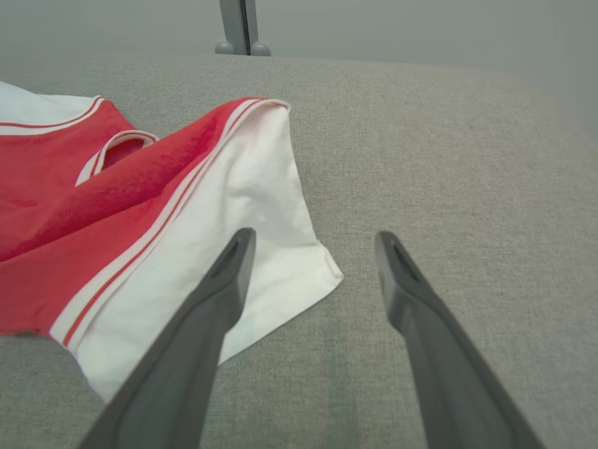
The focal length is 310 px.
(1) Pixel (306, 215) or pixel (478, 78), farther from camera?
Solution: pixel (478, 78)
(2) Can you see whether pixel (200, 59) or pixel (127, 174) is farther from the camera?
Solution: pixel (200, 59)
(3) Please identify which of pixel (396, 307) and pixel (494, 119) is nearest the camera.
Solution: pixel (396, 307)
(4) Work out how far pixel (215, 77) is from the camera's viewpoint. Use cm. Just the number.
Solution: 31.2
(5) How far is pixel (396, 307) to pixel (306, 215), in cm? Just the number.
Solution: 10.4
